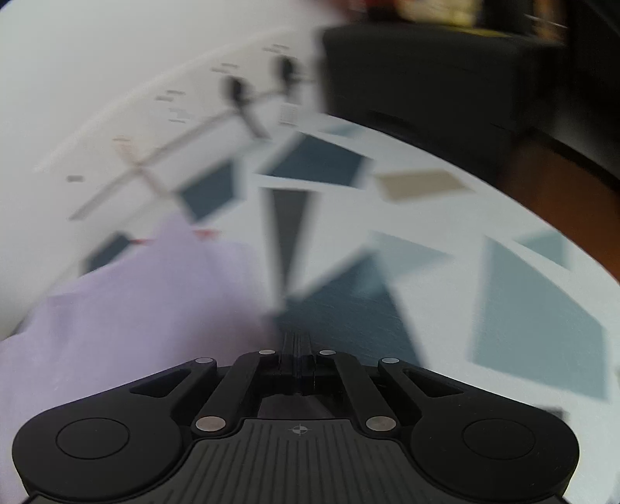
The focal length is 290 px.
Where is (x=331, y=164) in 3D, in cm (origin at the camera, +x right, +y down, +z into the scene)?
(4.3, -12.9, 33.0)

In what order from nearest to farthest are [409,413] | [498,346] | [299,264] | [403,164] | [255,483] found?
[255,483], [409,413], [498,346], [299,264], [403,164]

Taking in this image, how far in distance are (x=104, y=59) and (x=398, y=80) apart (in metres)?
0.372

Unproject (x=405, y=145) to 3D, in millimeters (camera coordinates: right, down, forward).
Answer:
(139, -161, 324)

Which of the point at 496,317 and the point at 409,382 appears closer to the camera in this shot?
the point at 409,382

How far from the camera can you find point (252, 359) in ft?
0.311

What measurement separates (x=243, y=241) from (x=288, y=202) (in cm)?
6.6

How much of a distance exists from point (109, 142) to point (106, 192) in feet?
0.229

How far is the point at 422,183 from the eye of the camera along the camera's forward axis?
0.893 ft

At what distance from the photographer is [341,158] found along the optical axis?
33.5 centimetres

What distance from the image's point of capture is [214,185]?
0.368 meters

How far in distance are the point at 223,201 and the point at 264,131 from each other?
0.169 metres

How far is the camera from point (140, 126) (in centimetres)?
31.2

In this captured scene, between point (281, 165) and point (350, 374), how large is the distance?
1.066 feet

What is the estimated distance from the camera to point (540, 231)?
197 mm

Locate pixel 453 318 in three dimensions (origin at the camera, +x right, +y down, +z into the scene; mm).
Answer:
(109, 30, 180)

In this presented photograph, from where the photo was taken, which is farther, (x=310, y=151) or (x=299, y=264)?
(x=310, y=151)

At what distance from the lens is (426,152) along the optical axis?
0.305 m

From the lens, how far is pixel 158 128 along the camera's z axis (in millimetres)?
328

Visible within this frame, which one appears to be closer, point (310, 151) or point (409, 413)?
point (409, 413)

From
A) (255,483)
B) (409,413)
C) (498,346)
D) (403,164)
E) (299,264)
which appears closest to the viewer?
(255,483)

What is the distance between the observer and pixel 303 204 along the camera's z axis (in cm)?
29.4

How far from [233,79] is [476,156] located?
34.0cm
